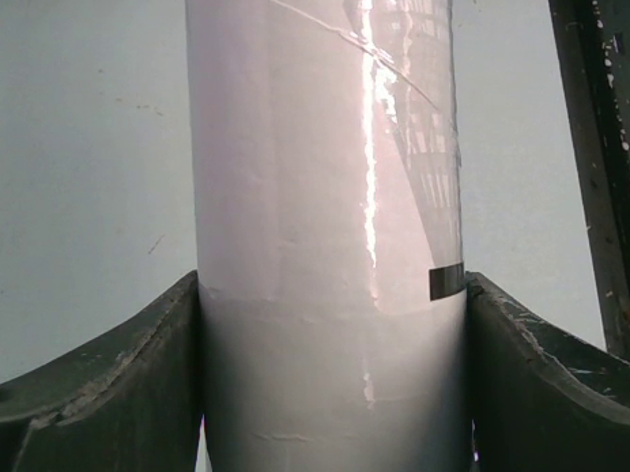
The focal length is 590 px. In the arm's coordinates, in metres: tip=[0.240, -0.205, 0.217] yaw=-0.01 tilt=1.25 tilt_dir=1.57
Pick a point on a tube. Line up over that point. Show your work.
Tube: pixel (332, 295)
Where the gripper would land: (339, 285)
Offset right in the picture ≈ 0.000 m
Offset up in the picture ≈ -0.012 m
Picture right, in the arm's axes = (cos(yaw), sin(yaw)) = (cos(-0.01), sin(-0.01)) = (1.000, -0.010)
Picture up, in the arm's axes = (-sin(yaw), cos(yaw)) = (0.010, 1.000)
Move = offset right × picture right + offset up × picture up = 0.000 × (1.000, -0.010) + (-0.012) × (0.010, 1.000) = (0.000, -0.012) m
New position = tip + move = (0.240, -0.205) + (0.000, -0.012) = (0.240, -0.217) m
Distance to move = √(0.000² + (-0.012)²) = 0.012 m
Lined up before moving (within 0.02 m)? 0.012 < 0.02, so yes
